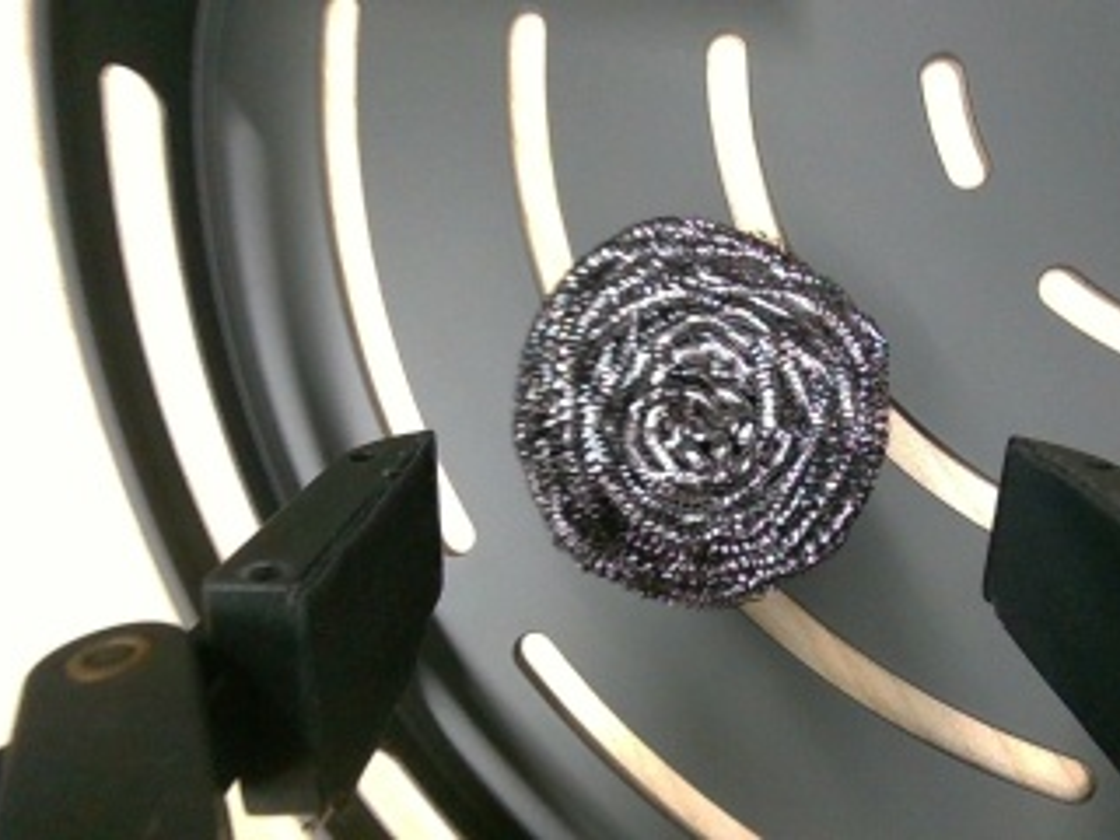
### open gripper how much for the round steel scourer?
5.8 cm

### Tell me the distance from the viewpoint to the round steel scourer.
11.2 cm

